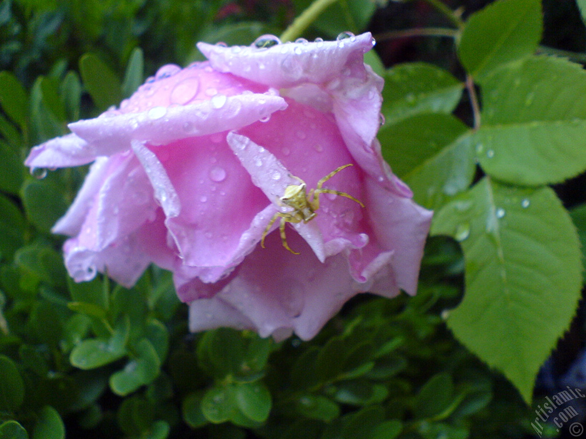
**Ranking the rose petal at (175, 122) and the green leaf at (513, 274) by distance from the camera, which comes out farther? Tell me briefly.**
The green leaf, I'd say.

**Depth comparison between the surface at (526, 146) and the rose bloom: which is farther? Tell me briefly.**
The surface at (526, 146) sits farther back.

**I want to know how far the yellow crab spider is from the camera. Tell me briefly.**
The camera is 4 in from the yellow crab spider.

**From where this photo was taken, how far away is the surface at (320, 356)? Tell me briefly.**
Roughly 5 in from the viewpoint.

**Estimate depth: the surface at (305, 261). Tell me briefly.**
The camera is 4 in from the surface at (305, 261).

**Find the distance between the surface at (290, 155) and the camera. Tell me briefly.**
That's 4 in.

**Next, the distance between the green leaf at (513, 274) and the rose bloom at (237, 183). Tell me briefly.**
Looks like 3 in.

